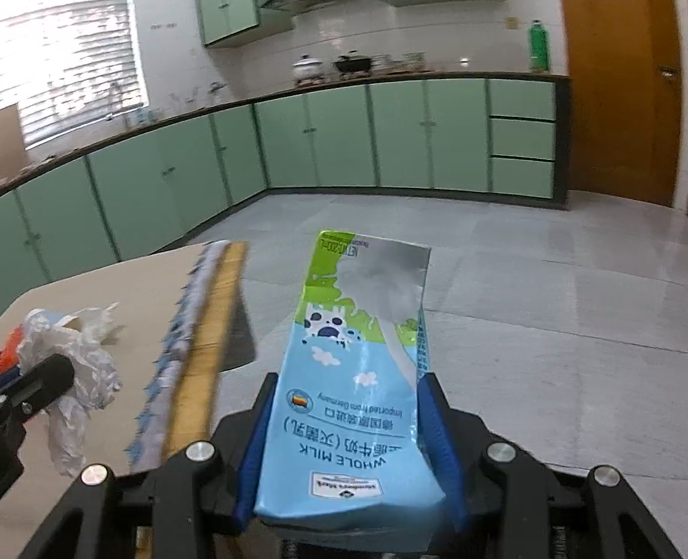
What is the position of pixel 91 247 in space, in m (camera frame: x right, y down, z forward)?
(-1.317, -0.178, 1.592)

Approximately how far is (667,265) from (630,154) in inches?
42.34

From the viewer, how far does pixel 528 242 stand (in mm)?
1518

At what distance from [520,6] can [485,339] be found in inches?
85.81

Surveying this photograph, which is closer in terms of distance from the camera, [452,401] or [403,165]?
[452,401]

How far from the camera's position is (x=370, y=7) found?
2129mm

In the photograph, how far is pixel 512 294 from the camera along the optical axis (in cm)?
120.2

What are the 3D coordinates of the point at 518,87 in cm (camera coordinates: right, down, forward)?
(90.9, -102.5, 159.7)

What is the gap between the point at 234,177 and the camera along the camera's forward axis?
7.962 feet

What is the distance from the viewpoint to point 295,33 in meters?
2.477

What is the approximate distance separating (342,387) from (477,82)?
2055 millimetres

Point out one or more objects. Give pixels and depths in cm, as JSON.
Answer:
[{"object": "flattened milk carton", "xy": [356, 369], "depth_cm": 12.1}]

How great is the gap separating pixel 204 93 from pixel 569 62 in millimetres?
2693

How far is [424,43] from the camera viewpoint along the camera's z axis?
6.952ft

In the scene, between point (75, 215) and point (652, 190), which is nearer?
point (75, 215)

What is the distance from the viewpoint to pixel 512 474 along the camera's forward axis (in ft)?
0.211

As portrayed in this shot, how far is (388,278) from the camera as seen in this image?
0.145 m

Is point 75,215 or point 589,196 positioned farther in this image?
point 589,196
